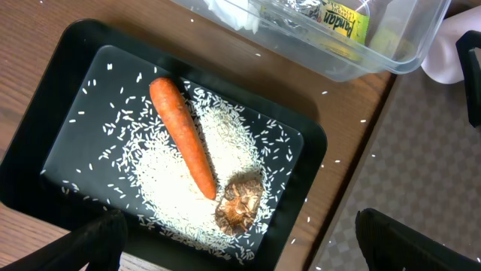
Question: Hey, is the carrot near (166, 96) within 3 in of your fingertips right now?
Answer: No

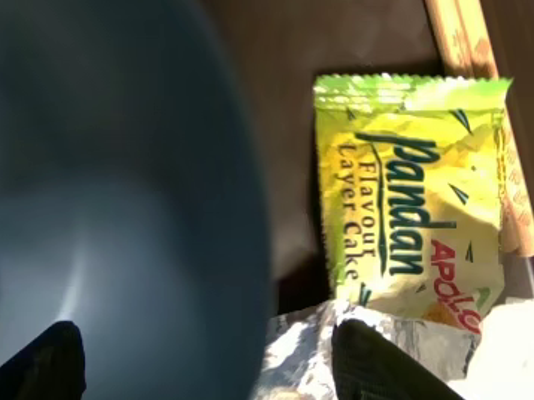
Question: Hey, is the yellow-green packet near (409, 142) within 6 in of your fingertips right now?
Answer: Yes

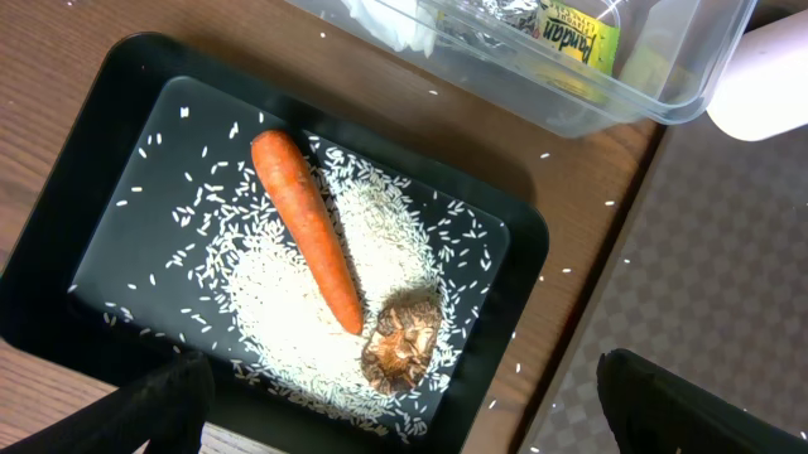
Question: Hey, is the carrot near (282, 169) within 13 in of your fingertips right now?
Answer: Yes

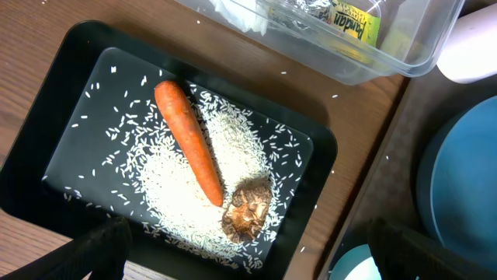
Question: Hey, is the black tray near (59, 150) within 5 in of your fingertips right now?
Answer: No

